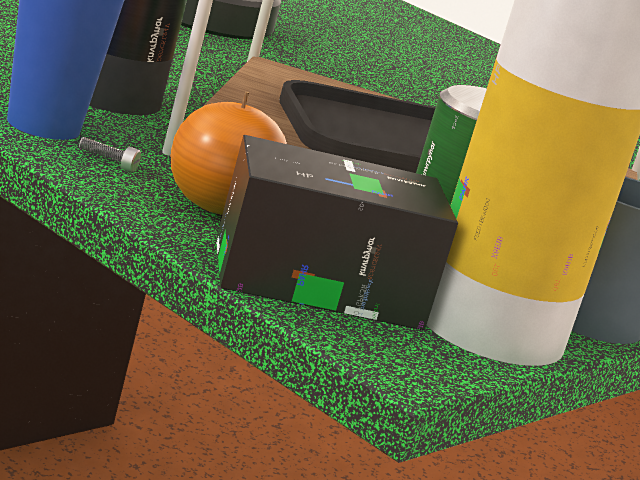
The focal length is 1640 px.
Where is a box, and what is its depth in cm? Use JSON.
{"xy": [334, 233], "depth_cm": 90.3}
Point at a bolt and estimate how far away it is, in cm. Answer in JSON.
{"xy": [116, 154], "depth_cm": 104.5}
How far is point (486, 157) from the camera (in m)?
0.898
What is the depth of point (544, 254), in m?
0.896
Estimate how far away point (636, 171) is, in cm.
133.4
